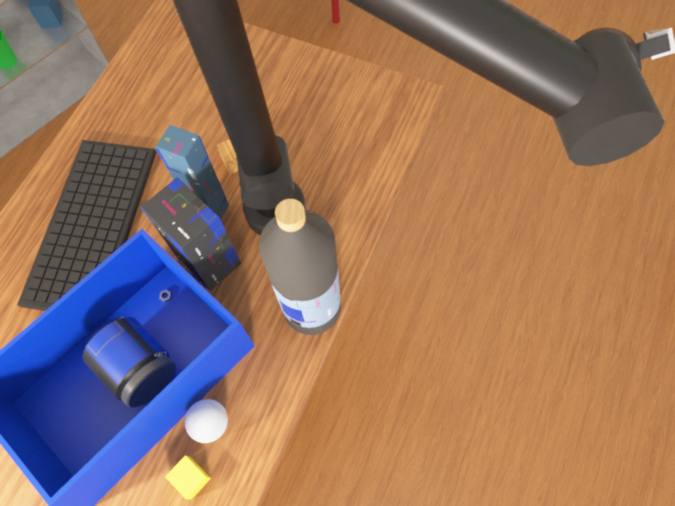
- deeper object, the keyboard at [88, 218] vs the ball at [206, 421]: keyboard
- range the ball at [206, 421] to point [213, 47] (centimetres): 46.9
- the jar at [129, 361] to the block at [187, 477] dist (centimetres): 17.1
